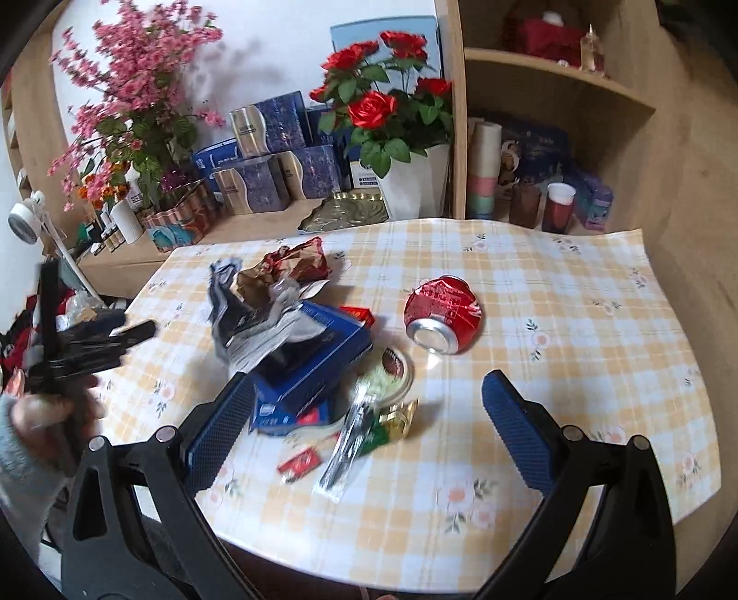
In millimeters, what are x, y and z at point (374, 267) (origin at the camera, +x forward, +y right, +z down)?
(484, 8, -49)

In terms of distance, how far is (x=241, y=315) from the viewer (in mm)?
366

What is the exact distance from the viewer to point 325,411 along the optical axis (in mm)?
271

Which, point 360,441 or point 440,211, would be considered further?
point 440,211

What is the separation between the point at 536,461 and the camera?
64mm

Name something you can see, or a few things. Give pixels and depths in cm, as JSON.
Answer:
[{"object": "silver wrapper", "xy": [346, 448], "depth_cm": 25.8}, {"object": "yellow checked cloth", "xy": [577, 323], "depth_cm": 34.0}, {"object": "small red packet", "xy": [300, 462], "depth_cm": 25.7}, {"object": "crushed red can", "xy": [443, 319], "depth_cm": 32.2}, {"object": "round lid", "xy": [392, 369], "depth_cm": 32.0}]

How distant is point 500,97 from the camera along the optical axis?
1.849 feet

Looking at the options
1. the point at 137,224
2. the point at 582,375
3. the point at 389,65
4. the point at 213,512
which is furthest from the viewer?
the point at 137,224

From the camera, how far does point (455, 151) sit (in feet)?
1.482

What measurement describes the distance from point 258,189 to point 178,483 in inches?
32.15

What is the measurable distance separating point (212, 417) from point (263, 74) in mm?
974

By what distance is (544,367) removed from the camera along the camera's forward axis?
0.998 ft

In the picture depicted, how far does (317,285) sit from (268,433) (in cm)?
21.0

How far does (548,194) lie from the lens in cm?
49.5

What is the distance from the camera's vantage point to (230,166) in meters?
0.709

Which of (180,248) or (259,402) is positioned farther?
(180,248)

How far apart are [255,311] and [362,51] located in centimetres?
43.2

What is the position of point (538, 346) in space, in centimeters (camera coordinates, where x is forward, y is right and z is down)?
(32.8, 22.5, 6.8)
